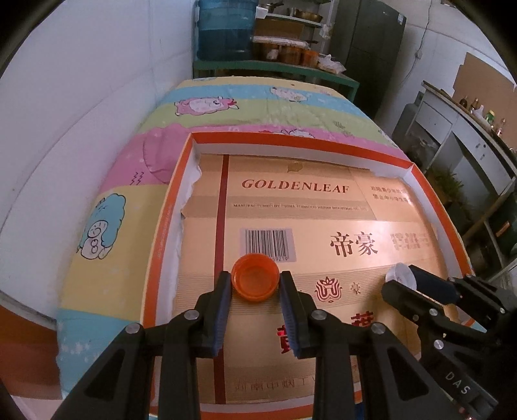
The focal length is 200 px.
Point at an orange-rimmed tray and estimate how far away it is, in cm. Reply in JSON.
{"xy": [161, 233], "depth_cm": 11.8}
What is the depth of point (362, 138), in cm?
29.5
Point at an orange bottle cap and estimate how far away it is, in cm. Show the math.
Pixel: (255, 277)
Opposite edges: (255, 253), (255, 302)
Size in the image = 302 − 253 = 49 px
Real size ≈ 3.2 cm
Depth = focal length × real size ÷ size in the image = 200 × 3.2 ÷ 49 = 13.1 cm
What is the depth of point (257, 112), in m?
0.30
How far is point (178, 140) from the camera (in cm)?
22.9
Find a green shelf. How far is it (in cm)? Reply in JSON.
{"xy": [275, 67], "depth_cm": 67.9}
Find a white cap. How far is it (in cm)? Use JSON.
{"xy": [401, 275], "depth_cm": 12.8}
